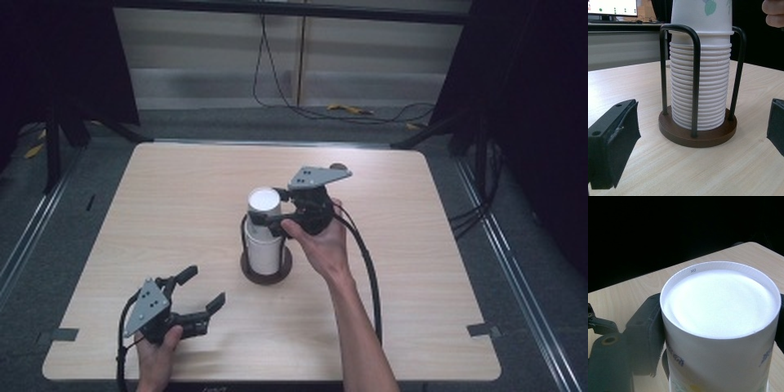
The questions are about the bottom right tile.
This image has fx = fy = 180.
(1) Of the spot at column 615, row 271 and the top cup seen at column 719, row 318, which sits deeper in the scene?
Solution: the spot at column 615, row 271
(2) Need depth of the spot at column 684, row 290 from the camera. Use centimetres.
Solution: about 8.8 centimetres
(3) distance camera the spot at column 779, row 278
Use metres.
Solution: about 0.392 metres
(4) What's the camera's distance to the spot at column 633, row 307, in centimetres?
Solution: about 38.5 centimetres
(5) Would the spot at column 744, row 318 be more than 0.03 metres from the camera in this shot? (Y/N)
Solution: Y
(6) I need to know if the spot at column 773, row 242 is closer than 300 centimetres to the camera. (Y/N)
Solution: Y
